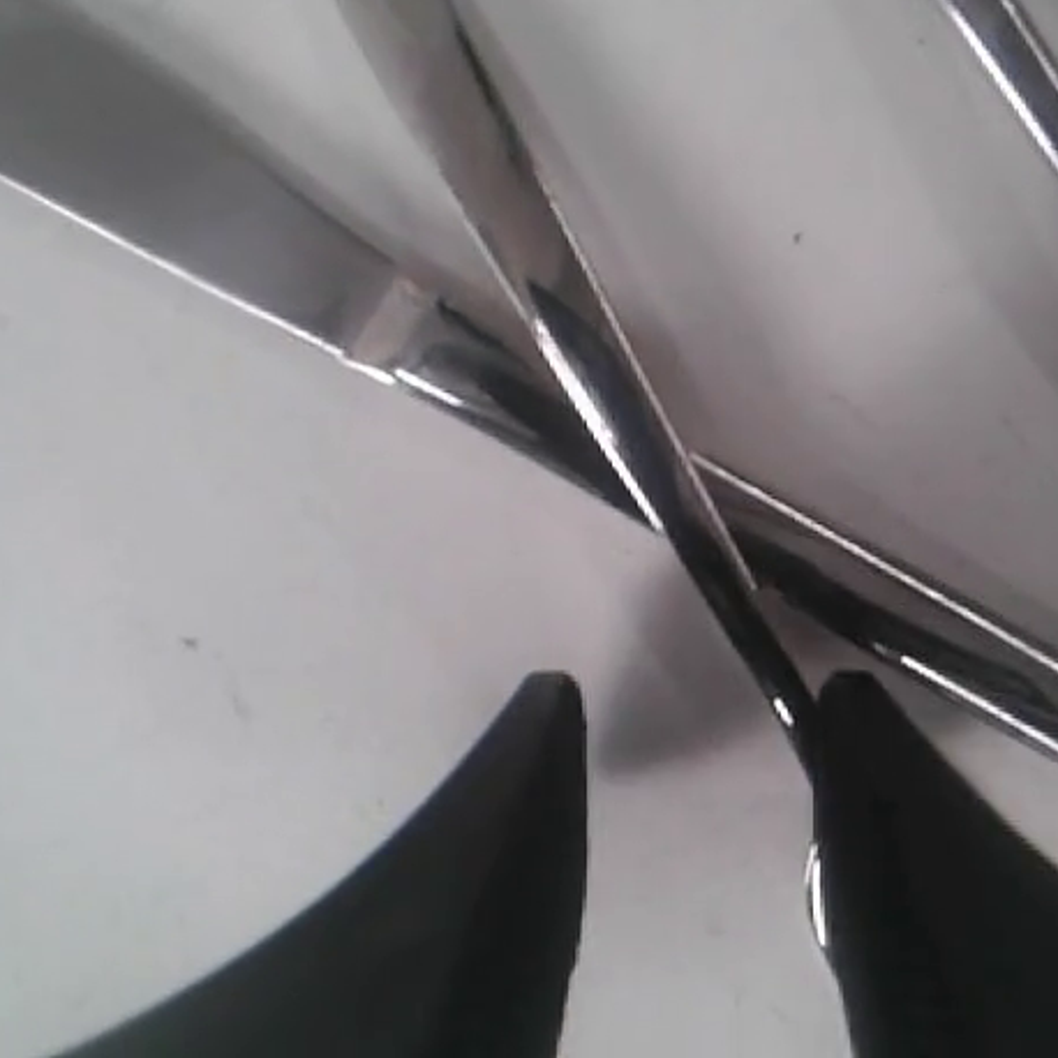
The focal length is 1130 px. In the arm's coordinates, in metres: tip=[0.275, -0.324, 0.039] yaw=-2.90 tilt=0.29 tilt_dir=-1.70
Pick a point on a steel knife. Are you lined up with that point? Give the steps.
Steel knife: at (160, 181)
Spot straight below the gripper: (691, 727)
Error right in the picture ~ -0.055 m
Error up in the picture ~ 0.060 m
Picture right, in the arm's axes = (cos(yaw), sin(yaw)) = (cos(-2.90), sin(-2.90)) = (-0.971, -0.239)
Picture up, in the arm's axes = (-sin(yaw), cos(yaw)) = (0.239, -0.971)
Move = error right * picture right + error up * picture up = -0.055 * (-0.971, -0.239) + 0.060 * (0.239, -0.971) = (0.068, -0.045) m
New position = tip + move = (0.275, -0.324) + (0.068, -0.045) = (0.343, -0.369) m
Distance to move = sqrt(0.068**2 + (-0.045)**2) = 0.082 m
Lined up (within 0.02 m)? 0.082 >= 0.02, so no
